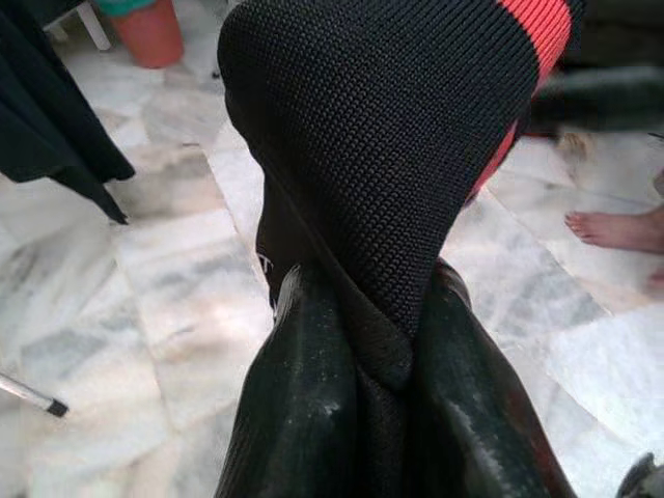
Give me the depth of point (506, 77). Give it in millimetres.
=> 65 millimetres.
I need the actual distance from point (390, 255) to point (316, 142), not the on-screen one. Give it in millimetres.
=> 20 millimetres.
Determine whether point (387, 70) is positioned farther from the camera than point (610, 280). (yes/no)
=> No.
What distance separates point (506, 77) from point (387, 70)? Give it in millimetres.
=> 19 millimetres.
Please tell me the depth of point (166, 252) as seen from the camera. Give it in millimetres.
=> 1022 millimetres.
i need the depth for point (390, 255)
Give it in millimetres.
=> 61 millimetres.
